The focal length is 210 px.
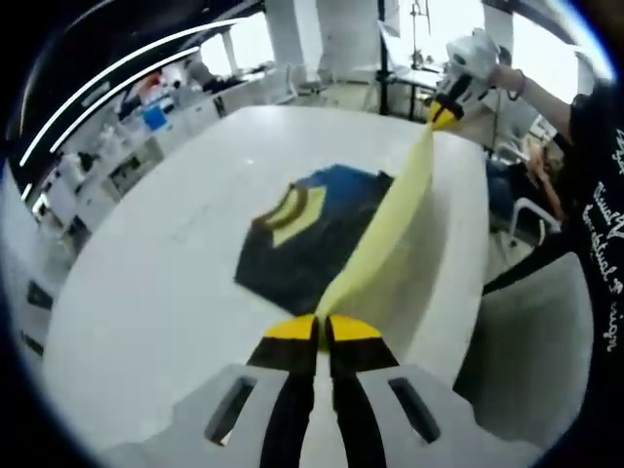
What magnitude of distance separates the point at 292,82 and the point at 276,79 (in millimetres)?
221

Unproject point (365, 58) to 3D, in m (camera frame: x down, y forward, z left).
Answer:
(-3.571, 3.163, -0.940)

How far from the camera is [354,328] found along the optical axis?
9.7 cm

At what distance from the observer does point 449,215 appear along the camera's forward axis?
0.336 metres

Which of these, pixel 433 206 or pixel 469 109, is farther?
pixel 433 206

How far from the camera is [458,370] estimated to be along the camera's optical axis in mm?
177

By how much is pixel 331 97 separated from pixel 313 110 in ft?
10.265

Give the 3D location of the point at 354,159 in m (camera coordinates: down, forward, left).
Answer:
(-0.172, 0.480, -0.083)

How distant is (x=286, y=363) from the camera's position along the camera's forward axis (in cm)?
6.9

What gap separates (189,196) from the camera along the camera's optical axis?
48.3cm

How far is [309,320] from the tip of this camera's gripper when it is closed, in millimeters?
19

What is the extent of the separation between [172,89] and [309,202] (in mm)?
5440

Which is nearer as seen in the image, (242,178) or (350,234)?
(350,234)

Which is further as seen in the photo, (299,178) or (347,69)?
(347,69)

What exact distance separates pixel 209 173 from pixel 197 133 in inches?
74.84

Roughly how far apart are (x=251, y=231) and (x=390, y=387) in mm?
348

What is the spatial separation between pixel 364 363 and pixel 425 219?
1.074 ft

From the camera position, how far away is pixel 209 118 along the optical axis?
1.894 m

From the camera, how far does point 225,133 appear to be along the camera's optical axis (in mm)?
746

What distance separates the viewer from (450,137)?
0.529 metres

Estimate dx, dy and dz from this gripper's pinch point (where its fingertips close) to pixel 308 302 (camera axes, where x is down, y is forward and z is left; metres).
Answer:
(0.048, 0.145, 0.013)

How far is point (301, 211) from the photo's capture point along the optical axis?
38.3 centimetres

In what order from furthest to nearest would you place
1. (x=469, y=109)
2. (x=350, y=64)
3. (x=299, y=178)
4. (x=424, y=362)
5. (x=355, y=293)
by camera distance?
(x=350, y=64) > (x=299, y=178) > (x=469, y=109) > (x=424, y=362) > (x=355, y=293)

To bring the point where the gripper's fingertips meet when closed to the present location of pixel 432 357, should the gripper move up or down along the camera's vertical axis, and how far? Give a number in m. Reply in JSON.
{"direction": "down", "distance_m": 0.112}

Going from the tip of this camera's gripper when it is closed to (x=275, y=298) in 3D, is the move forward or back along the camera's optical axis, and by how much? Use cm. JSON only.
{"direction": "forward", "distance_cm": 15.6}

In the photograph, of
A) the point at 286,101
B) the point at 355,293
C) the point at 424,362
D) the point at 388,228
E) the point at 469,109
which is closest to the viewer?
the point at 355,293

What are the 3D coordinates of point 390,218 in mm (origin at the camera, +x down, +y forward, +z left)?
(-9, 165, -58)
